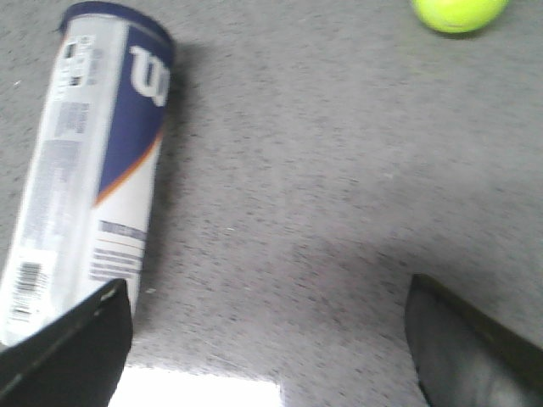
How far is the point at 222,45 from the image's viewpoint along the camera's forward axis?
348 millimetres

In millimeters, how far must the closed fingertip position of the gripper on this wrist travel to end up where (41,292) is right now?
169

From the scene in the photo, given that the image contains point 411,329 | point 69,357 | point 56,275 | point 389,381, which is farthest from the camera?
point 389,381

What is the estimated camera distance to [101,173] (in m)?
0.251

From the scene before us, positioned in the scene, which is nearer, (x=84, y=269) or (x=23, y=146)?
(x=84, y=269)

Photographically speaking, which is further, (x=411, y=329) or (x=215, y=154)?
(x=215, y=154)

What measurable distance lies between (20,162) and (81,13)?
0.419 ft

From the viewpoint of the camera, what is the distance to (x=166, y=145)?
0.325 meters

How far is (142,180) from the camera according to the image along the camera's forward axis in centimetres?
26.9

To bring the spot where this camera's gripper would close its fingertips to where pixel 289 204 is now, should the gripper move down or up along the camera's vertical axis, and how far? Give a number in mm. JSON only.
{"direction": "up", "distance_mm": 24}

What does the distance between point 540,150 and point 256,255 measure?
0.222 metres

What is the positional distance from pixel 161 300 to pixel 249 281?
0.062 metres

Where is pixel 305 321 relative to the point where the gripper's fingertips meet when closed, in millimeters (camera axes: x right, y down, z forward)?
(22, 55, 167)

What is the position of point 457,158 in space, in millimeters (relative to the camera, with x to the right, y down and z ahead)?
(139, -26, 310)

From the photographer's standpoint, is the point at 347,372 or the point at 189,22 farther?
the point at 189,22

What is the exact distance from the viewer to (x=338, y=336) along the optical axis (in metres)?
0.280

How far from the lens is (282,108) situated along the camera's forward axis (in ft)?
1.079

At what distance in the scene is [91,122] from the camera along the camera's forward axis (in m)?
0.253

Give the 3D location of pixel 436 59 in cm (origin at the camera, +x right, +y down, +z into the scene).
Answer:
(13.3, -10.6, 33.4)

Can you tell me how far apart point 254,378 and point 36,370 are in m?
0.226

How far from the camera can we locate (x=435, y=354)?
0.099m

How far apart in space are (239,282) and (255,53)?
0.606ft

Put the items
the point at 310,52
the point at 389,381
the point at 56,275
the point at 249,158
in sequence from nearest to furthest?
the point at 56,275
the point at 389,381
the point at 249,158
the point at 310,52

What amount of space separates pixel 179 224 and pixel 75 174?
3.28 inches

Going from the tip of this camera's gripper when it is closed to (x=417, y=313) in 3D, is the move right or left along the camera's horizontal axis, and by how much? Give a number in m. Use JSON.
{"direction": "right", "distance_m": 0.035}

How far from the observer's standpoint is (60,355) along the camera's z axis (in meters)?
0.078

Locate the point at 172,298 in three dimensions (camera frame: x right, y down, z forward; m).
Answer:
(-0.067, 0.073, 0.292)
